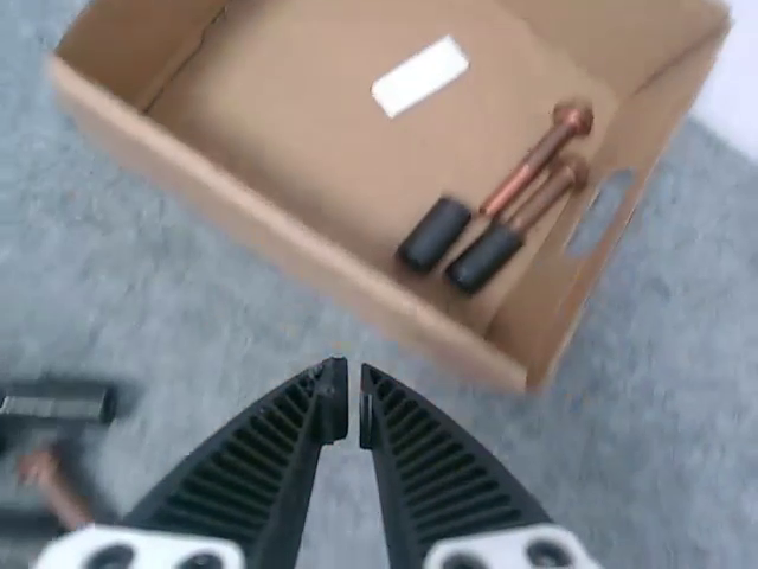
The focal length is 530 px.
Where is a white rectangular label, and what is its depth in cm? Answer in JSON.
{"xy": [421, 77], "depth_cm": 25.9}
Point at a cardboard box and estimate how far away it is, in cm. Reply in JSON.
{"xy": [297, 254], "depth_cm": 18.5}
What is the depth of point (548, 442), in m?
0.246
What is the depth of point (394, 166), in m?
0.250
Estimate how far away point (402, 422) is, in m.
0.111
